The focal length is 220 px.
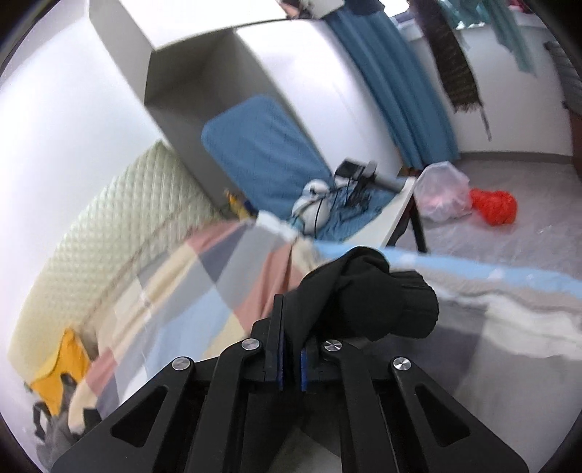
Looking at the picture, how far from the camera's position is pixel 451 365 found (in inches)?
5.28

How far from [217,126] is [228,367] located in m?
0.760

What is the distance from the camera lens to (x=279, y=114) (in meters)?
0.769

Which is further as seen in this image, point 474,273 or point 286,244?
point 286,244

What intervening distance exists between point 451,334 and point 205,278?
0.508 meters

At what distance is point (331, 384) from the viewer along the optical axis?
61 mm

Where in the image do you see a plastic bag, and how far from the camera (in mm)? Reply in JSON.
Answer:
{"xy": [441, 191], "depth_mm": 907}

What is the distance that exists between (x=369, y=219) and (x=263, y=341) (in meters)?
0.606

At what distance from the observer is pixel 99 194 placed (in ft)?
2.384

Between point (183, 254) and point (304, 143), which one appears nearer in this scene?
point (183, 254)

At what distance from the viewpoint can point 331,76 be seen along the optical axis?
0.906 metres

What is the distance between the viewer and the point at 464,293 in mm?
177

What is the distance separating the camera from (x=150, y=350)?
39.7cm

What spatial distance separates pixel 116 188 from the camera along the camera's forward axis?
77.3cm

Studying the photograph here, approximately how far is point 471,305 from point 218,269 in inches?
19.77

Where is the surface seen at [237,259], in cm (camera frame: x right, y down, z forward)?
(-11.3, 3.9, 48.5)

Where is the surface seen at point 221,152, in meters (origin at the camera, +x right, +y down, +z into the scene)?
(-0.219, -0.291, 0.664)

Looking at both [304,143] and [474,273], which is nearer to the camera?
[474,273]

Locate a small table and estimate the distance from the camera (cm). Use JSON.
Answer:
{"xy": [396, 211], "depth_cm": 57.9}
